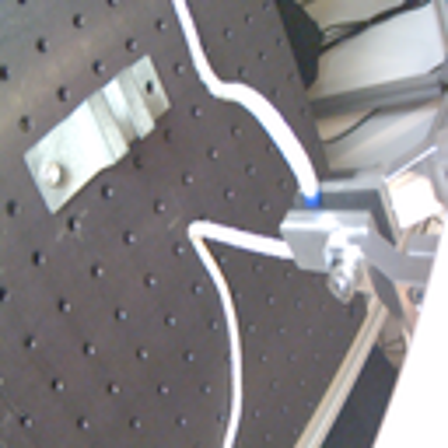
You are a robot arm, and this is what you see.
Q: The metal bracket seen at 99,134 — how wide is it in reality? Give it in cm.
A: My estimate is 3.4 cm.
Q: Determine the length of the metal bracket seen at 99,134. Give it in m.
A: Around 0.088 m long.
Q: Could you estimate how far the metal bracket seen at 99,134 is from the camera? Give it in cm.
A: Estimated at 18.4 cm.
